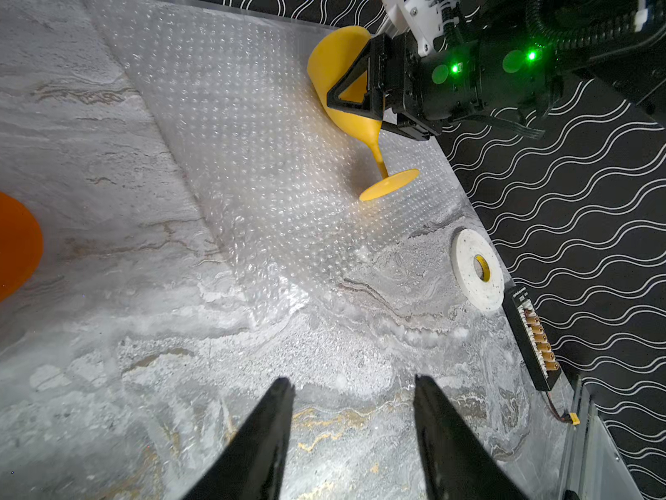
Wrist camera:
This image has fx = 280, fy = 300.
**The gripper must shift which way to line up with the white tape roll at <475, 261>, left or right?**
right

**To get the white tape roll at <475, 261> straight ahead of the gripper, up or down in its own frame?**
down

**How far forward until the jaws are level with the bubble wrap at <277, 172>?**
about 222 mm

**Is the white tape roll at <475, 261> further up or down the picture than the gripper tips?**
up

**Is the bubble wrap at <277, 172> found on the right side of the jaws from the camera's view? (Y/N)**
N

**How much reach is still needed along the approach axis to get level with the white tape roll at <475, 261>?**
about 333 mm

